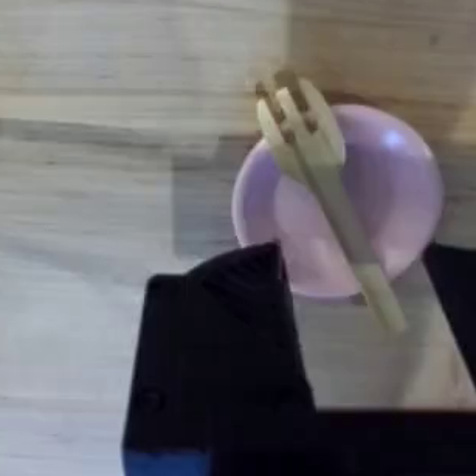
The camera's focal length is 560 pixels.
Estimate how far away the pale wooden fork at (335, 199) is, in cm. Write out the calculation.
True size ≈ 11.2 cm
Endpoints: (273, 75), (400, 329)
Size in pixels = √((400 − 273)² + (329 − 75)²) = 284 px
Depth = focal length × true size / size in pixels = 560 × 11.2 / 284 = 22.1 cm
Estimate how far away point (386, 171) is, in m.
0.212
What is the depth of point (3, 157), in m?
0.218
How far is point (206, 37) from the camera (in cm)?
19.9
